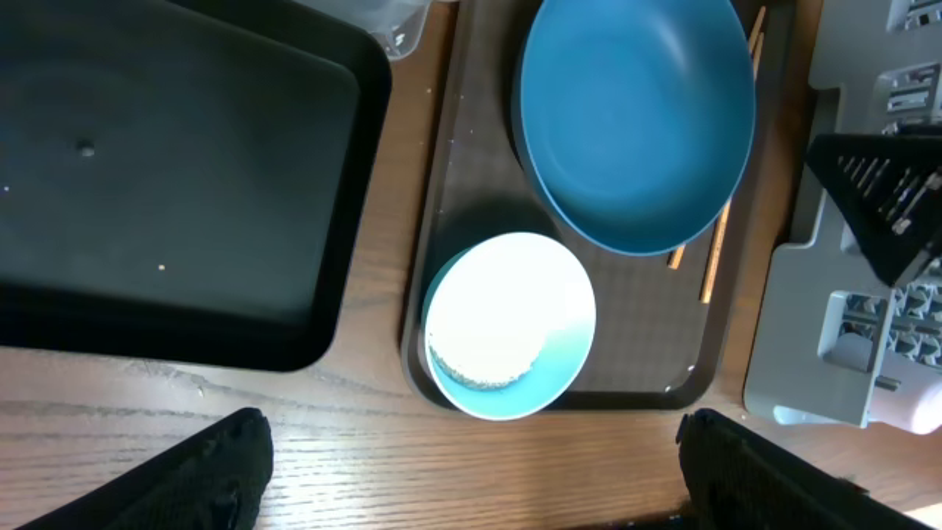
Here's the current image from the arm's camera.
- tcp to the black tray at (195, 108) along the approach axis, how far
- 0.193 metres
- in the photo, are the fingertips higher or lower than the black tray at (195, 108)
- lower
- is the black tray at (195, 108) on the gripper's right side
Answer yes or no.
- no
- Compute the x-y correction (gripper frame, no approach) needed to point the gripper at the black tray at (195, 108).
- left by 0.149 metres, then up by 0.036 metres
